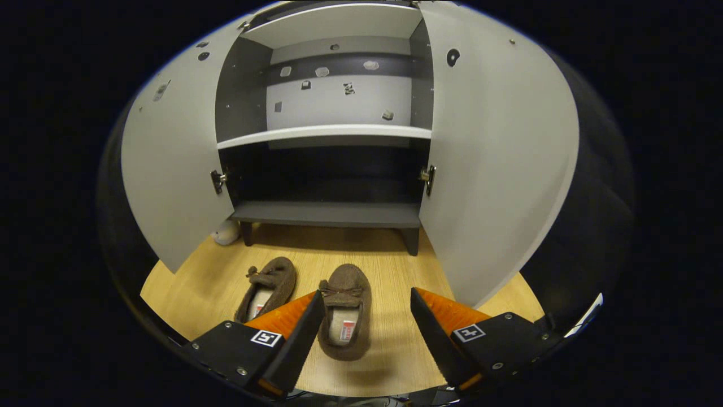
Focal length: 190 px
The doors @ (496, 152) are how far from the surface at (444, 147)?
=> 5.6 in
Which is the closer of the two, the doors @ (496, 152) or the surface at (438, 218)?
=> the doors @ (496, 152)
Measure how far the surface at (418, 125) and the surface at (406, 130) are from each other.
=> 7.1 in
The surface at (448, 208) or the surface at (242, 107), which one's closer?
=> the surface at (448, 208)
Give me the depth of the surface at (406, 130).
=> 13.2 in
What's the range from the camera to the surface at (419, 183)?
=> 18.5 in
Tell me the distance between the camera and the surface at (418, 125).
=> 18.5 in
